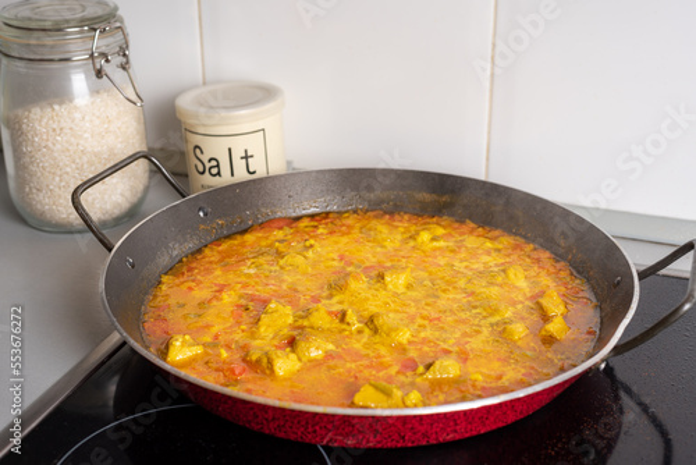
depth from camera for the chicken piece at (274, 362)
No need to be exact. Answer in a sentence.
From the lens, the chicken piece at (274, 362) is about 73 cm away.
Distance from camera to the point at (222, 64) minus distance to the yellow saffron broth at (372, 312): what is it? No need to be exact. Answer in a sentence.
The camera's distance to the point at (222, 64) is greater than its distance to the yellow saffron broth at (372, 312) by 19 cm.
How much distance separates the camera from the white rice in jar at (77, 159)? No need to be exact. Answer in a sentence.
From the lens, the white rice in jar at (77, 159) is about 90 cm away.
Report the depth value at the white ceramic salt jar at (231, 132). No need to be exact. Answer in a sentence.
The white ceramic salt jar at (231, 132) lies at roughly 92 cm from the camera.
